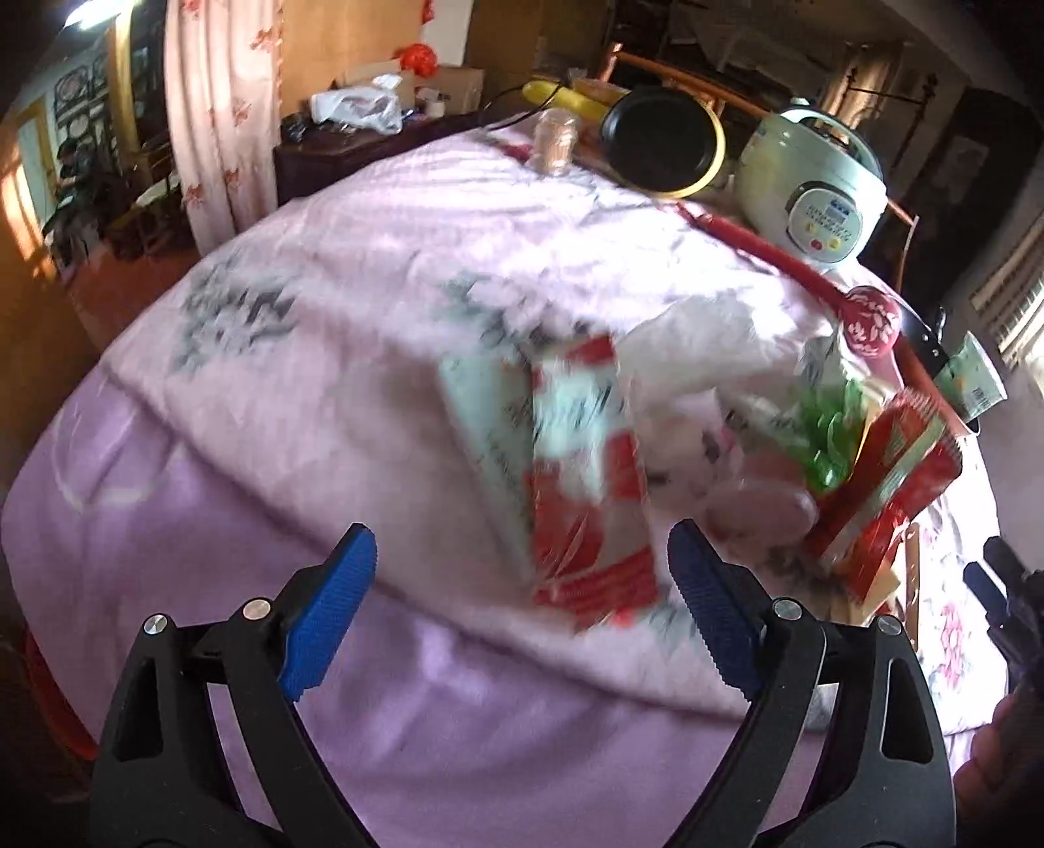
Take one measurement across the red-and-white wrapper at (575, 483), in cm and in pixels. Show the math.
Real span ≈ 3.7 cm
Edges: (532, 488), (644, 476)
Span in pixels = √((644 - 532)² + (488 - 476)²) = 113 px
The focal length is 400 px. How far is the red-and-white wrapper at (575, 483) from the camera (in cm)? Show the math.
Depth = focal length × real span / span in pixels = 400 × 3.7 / 113 = 13.1 cm
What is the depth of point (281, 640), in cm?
6.0
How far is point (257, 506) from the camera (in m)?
0.14
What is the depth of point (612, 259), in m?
0.30
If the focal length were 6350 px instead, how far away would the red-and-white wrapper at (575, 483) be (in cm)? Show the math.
Depth = focal length × real span / span in pixels = 6350 × 3.7 / 113 = 207.9 cm
